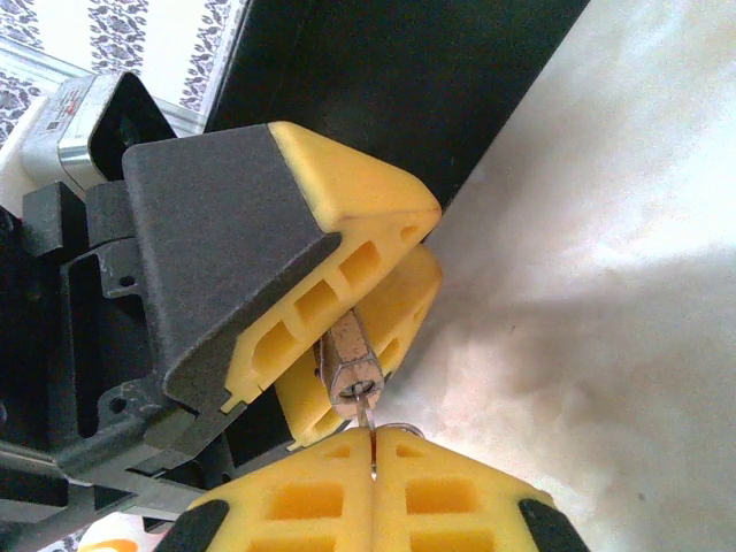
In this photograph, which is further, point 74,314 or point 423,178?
point 423,178

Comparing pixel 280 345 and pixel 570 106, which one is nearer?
pixel 280 345

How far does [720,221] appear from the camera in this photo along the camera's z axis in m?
0.084

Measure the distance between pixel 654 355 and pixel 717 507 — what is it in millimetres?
27

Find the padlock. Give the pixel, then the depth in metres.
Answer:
[347, 362], 0.094 metres

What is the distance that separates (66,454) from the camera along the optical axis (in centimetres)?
7.2

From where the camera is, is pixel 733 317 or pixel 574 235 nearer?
pixel 733 317

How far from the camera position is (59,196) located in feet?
0.313

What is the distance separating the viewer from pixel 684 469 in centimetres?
7.9

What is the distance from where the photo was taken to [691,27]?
9.9 centimetres

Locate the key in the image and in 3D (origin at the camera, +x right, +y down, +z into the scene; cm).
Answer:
[370, 416], at (0.1, 3.1, 10.3)

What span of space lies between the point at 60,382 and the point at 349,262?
0.056m

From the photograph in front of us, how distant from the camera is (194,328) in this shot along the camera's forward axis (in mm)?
72

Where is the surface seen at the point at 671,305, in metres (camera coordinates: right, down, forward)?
(0.059, 0.005, 0.088)

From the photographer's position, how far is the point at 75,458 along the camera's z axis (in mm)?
72

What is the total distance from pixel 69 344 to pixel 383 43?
105mm

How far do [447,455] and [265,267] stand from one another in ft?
0.147

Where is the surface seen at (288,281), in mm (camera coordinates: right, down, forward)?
(-14, 0, 78)

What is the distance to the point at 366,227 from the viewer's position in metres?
0.086
